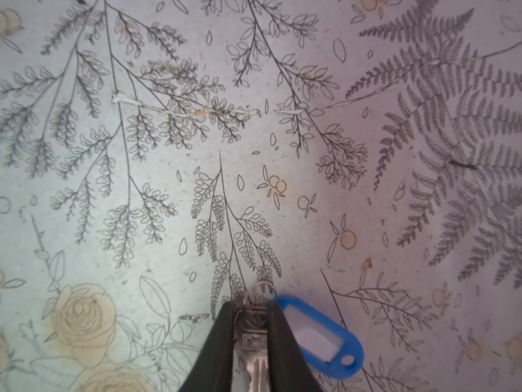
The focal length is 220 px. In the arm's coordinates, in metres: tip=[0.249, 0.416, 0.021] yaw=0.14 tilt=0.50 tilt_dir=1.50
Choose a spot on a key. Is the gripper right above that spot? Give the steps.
Key: at (253, 339)
Where the gripper would land: (246, 309)
Error right in the picture ≈ 0.003 m
Error up in the picture ≈ -0.012 m
Picture right, in the arm's axes = (cos(yaw), sin(yaw)) = (cos(0.14), sin(0.14)) = (0.990, 0.140)
Picture up, in the arm's axes = (-sin(yaw), cos(yaw)) = (-0.140, 0.990)
Move = error right × picture right + error up × picture up = 0.003 × (0.990, 0.140) + (-0.012) × (-0.140, 0.990) = (0.005, -0.011) m
Target = tip + move = (0.249, 0.416) + (0.005, -0.011) = (0.254, 0.405) m
Distance to move = √(0.005² + (-0.011)²) = 0.012 m
Lined up (within 0.02 m)? 0.012 < 0.02, so yes
